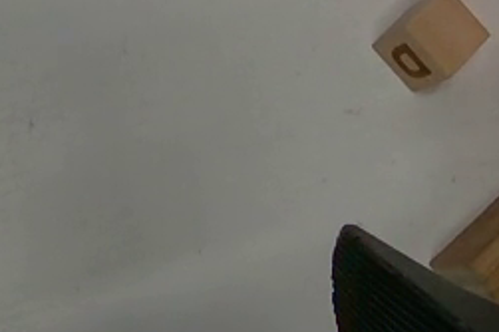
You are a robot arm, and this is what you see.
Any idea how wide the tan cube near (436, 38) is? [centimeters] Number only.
4
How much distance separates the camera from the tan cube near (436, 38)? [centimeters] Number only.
33
